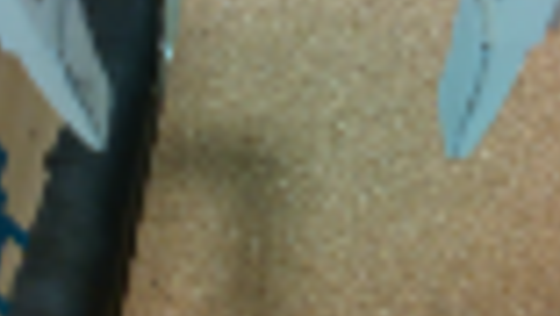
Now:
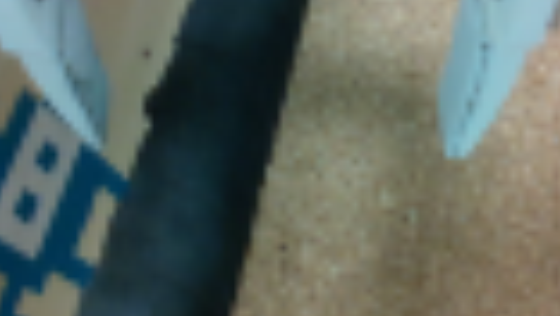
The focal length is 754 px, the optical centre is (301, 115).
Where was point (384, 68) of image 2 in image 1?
[227, 136]
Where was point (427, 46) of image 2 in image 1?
[258, 117]
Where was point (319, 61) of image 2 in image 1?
[176, 135]
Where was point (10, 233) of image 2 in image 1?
out of view
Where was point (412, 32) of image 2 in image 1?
[247, 108]
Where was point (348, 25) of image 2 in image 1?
[197, 106]
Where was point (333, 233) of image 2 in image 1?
[195, 265]
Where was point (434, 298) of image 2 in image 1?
[273, 302]
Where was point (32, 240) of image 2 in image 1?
out of view
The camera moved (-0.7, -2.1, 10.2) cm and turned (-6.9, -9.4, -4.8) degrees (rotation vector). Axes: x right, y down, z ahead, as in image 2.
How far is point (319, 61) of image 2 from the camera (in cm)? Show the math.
Same point in image 1: (176, 135)
Lens distortion: small
Corrected for the turn = (176, 135) rotated by (6.9, 9.4, 4.8) degrees = (303, 39)
Disparity in y = 39 − 61 = -22 px
Pixels from centre = 39 − 115 = -76 px
Depth = (focal length × move down − pixels from centre × move ahead) / disparity = (754 × (-2.1) − (-76) × 10.2) / (-22) = (-1583.4 − (-775.2)) / (-22) = -808.2 / (-22) = 36.7 cm
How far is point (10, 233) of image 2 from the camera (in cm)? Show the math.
Same point in image 1: out of view, so can't triangulate
Estimated depth ≈ 22.1 cm
